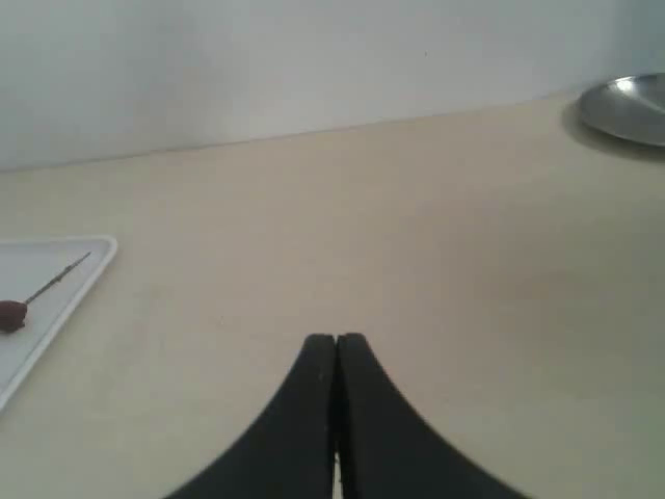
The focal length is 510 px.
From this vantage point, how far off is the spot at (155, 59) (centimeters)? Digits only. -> 63
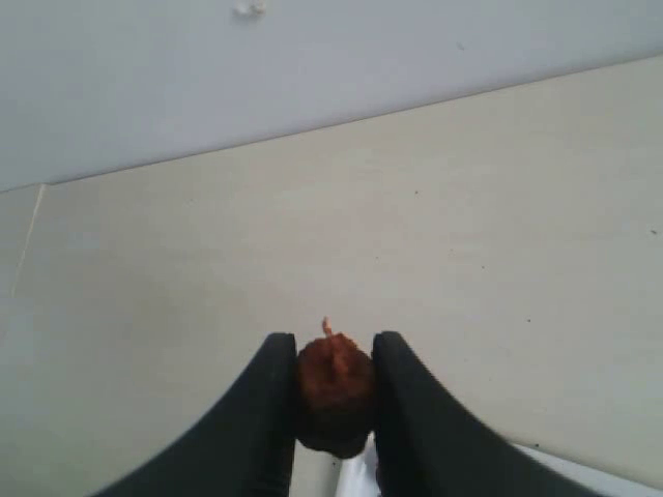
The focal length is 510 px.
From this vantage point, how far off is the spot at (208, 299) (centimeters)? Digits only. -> 42
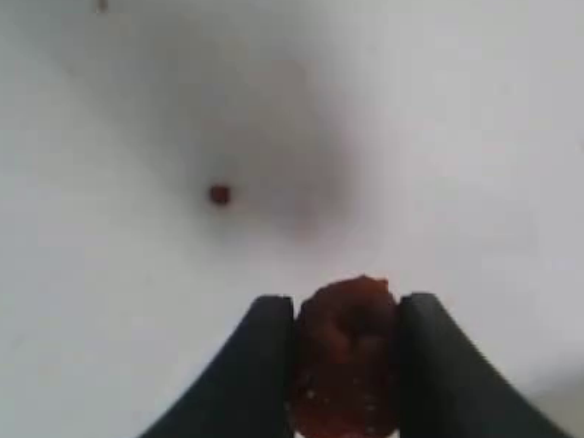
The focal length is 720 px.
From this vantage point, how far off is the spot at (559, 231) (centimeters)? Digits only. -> 14
